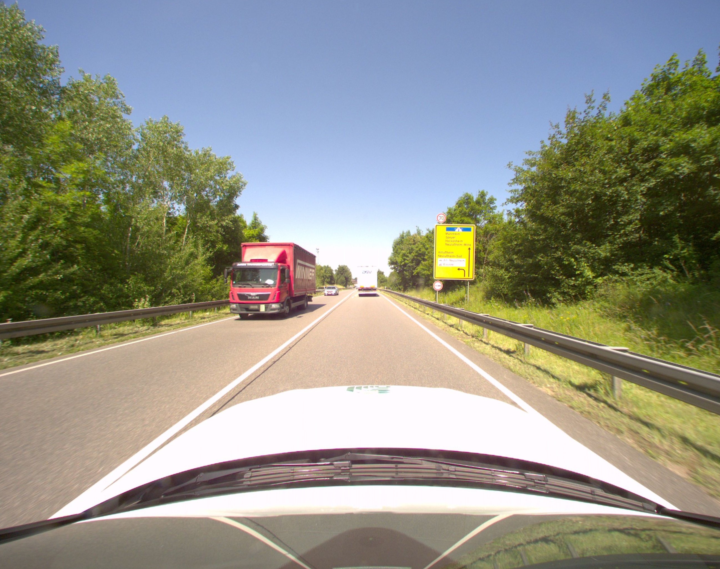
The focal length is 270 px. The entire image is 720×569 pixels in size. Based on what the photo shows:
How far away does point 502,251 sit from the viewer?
50.3 ft

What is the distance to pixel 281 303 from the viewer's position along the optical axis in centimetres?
1274

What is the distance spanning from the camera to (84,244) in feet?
38.9

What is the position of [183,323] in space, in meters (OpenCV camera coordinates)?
(-6.68, 1.48, 10.39)

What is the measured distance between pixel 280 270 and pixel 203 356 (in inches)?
341

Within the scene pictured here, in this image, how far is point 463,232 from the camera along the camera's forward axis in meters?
16.8

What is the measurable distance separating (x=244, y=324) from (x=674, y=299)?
13.1 m

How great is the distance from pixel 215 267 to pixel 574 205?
23.9m

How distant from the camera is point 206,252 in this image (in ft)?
67.4

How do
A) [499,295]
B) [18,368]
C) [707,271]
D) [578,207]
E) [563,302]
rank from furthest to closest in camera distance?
1. [499,295]
2. [563,302]
3. [578,207]
4. [707,271]
5. [18,368]

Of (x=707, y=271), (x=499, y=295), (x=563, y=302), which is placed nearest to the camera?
(x=707, y=271)

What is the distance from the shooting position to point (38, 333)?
6018mm

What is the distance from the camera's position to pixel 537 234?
36.2ft

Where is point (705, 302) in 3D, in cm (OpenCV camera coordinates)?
(803, 41, 615)

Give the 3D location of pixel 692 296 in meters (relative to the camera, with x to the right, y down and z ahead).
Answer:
(8.22, 0.30, 6.53)

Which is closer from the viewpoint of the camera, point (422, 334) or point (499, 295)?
point (422, 334)

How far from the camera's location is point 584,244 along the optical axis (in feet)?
30.8

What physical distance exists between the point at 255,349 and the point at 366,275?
28.2m

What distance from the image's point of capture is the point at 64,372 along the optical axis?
4954 mm

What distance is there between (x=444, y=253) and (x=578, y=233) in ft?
24.1

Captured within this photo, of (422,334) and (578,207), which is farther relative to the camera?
(578,207)

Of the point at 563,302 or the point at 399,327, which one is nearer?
the point at 399,327

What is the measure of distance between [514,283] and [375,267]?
2181 cm
